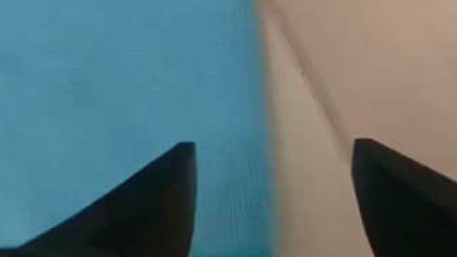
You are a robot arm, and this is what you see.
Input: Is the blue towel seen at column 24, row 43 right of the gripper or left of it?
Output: left
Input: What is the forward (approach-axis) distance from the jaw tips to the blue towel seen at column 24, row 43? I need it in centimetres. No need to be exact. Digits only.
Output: 8
